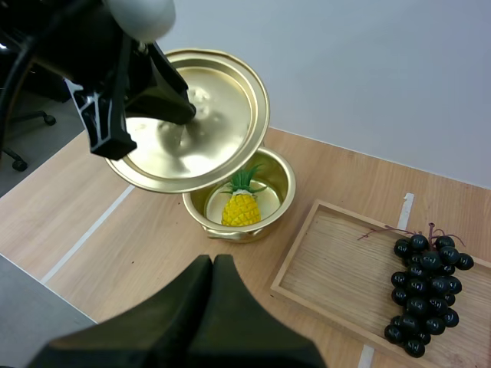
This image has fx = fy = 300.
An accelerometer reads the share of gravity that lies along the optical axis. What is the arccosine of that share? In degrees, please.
39
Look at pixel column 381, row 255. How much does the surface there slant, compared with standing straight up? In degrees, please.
90
